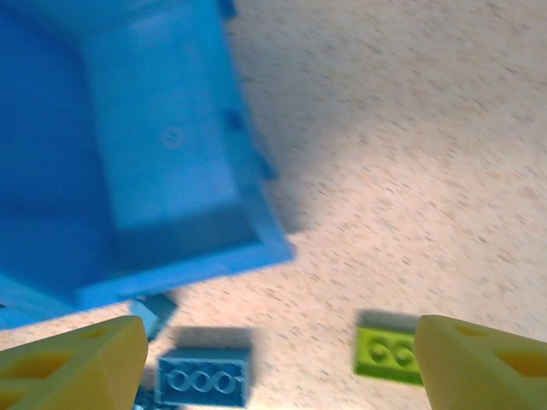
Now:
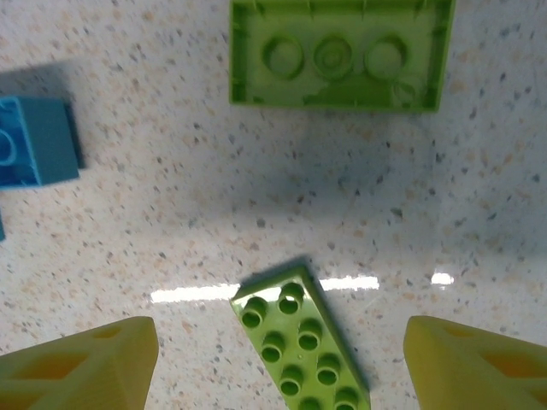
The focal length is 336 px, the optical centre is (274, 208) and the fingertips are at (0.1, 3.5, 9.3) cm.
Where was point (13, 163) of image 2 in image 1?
[232, 392]
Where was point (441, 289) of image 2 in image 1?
out of view
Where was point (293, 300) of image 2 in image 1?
out of view
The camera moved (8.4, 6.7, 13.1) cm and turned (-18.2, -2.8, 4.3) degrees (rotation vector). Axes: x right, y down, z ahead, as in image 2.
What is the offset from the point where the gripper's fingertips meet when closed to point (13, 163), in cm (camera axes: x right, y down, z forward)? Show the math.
Match in image 1: (232, 392)
Lens distortion: small
Corrected for the turn = (232, 392) rotated by (18.2, 2.8, -4.3) degrees = (261, 272)
Parallax in x = 261 − 13 = 248 px
Pixels from centre = 261 − 274 = -13 px
Depth = (focal length × move right − pixels from centre × move ahead) ÷ parallax = (336 × 8.4 − (-13) × 13.1) ÷ 248 = (2822.4 − (-170.3)) ÷ 248 = 2992.7 ÷ 248 = 12.1 cm
Right of the camera ≈ -9.6 cm
Down from the camera ≈ -1.6 cm
Offset = (right, down, depth) − fingertips = (-9.6, -1.6, 12.1) − (0.1, 3.5, 9.3) = (-9.7, -5.1, 2.8) cm
Would closing now pinch that exact spot? no
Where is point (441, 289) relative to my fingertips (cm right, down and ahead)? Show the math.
Match in image 1: out of view, so can't triangulate
Depth by eye ≈ 12.2 cm
Right of the camera = (x − centre x) × depth ÷ focal length = (441 − 274) × 12.2 ÷ 336 = 6.1 cm
Down from the camera = (y − centre y) × depth ÷ focal length = (289 − 208) × 12.2 ÷ 336 = 2.9 cm
Offset = (right, down, depth) − fingertips = (6.1, 2.9, 12.2) − (0.1, 3.5, 9.3) = (6.0, -0.6, 2.9) cm
Would closing now pinch that exact spot? no
